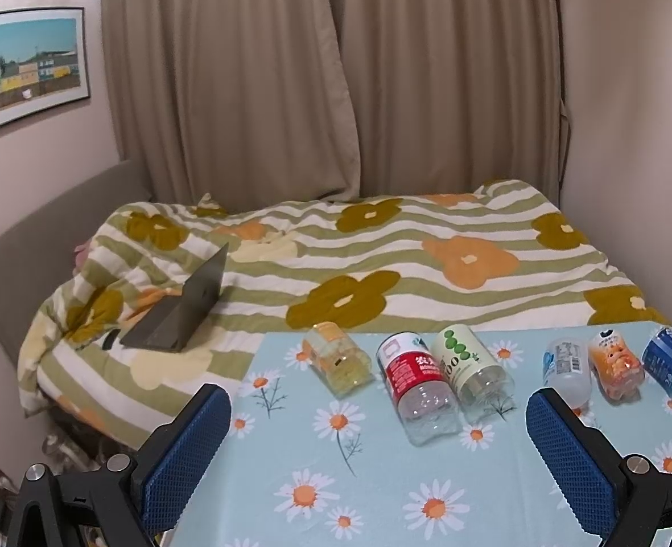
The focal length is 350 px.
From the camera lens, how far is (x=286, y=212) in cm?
149.0

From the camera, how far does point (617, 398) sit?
12.28 inches

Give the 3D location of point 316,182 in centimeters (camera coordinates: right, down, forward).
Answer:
(-9.6, -41.4, 157.2)

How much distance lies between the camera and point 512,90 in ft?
4.365

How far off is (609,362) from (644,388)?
0.091 m

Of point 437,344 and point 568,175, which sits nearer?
point 437,344

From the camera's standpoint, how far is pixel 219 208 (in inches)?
69.47

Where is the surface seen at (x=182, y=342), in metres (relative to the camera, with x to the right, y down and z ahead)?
(-0.406, 0.173, 0.847)

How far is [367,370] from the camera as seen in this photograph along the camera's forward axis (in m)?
0.435

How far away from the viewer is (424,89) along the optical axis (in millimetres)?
1374

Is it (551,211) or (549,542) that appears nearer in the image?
(549,542)

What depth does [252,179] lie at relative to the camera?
5.456 feet

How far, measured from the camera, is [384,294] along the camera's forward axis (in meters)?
0.878

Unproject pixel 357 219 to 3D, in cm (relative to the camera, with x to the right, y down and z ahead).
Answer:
(8.3, -21.4, 136.8)

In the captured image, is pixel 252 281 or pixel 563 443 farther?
pixel 252 281

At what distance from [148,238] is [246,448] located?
41.13 inches

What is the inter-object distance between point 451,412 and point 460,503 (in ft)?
0.391

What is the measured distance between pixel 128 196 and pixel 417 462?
1.755 m

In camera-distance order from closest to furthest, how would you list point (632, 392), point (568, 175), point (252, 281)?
point (632, 392), point (252, 281), point (568, 175)

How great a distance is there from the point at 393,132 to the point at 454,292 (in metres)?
0.937

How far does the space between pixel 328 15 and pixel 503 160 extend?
107.4 centimetres

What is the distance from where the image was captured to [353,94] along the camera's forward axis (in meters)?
1.387

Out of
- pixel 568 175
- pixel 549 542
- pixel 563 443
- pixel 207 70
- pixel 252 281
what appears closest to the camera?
pixel 563 443
